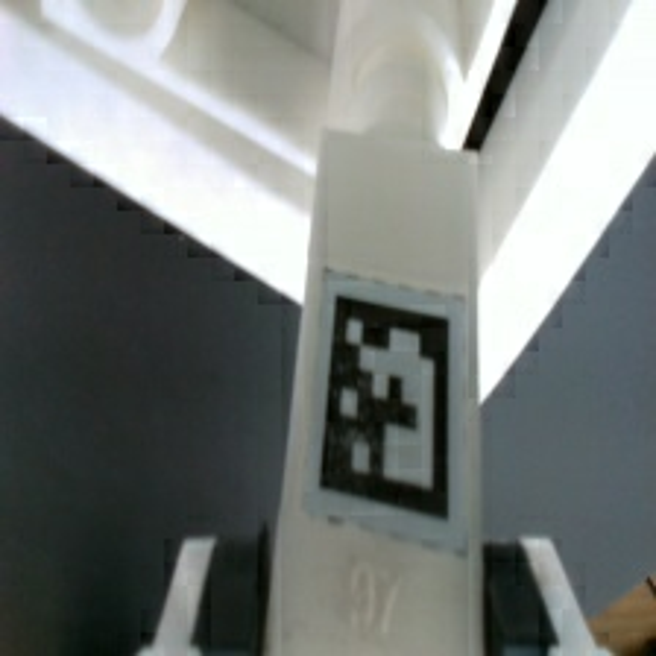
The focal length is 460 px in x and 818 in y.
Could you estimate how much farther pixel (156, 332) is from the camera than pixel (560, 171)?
About 9.2 cm

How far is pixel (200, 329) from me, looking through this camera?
About 20.1 cm

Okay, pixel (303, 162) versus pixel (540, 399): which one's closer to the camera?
Pixel (303, 162)

